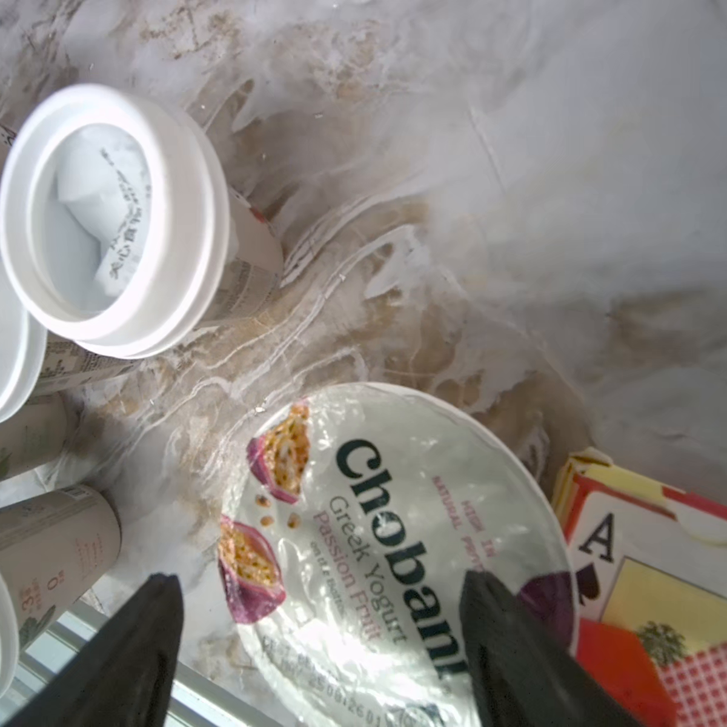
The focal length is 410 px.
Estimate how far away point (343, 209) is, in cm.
16.6
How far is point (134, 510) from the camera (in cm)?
21.2
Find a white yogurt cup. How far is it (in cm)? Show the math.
Pixel: (111, 168)
Endpoints: (20, 297), (217, 159)
Apparent size = sqrt((217 - 20)^2 + (297 - 159)^2) = 241 px
True size ≈ 6.7 cm
Depth = focal length * true size / apparent size = 410 * 6.7 / 241 = 11.4 cm
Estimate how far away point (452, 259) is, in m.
0.152
